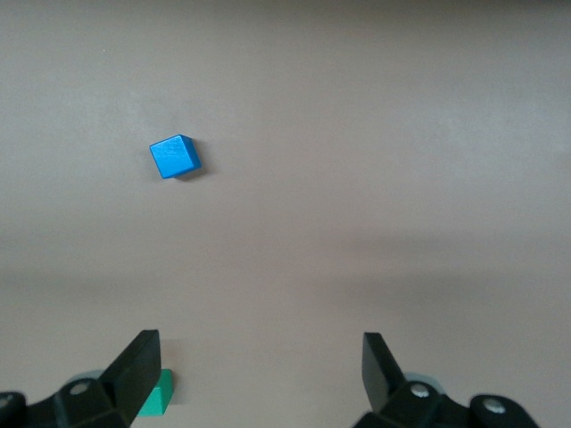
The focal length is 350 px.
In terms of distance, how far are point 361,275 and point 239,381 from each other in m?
0.274

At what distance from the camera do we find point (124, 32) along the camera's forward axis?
498mm

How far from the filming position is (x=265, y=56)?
0.509m

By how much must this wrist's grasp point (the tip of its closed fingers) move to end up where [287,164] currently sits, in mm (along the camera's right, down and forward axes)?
(11, -138, 369)

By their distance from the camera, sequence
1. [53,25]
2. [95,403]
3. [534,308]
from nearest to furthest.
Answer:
1. [95,403]
2. [53,25]
3. [534,308]

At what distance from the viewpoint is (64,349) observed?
1.860 feet

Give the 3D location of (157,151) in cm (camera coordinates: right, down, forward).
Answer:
(-17.9, -8.8, 47.3)

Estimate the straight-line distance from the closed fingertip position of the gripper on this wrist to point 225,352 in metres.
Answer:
0.456

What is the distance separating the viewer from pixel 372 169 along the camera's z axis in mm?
538

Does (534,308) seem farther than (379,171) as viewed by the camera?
Yes

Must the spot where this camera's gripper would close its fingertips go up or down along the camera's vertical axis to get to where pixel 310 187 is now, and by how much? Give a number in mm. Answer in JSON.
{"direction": "up", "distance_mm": 103}

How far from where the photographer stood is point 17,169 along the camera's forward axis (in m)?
0.522

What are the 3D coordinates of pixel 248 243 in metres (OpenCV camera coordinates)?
(-0.062, 0.045, 0.550)

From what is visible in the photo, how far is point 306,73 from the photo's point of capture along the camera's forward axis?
0.514 meters

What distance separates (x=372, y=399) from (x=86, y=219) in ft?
1.767

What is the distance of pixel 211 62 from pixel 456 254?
48.8cm

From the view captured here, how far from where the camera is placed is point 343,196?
1.781 ft

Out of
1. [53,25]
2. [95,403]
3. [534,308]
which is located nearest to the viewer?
[95,403]

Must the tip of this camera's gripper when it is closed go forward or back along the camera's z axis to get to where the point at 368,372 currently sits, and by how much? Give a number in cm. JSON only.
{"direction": "back", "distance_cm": 2.1}

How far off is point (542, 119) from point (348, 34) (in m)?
0.332

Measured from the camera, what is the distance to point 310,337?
57.7 centimetres

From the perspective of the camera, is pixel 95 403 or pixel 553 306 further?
pixel 553 306

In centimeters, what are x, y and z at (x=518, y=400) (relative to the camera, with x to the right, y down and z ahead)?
(40.9, 32.9, 60.6)

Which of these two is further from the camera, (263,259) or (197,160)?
(263,259)

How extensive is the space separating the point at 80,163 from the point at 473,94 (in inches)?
24.04

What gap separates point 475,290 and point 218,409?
1.581ft

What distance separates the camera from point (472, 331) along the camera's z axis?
583mm
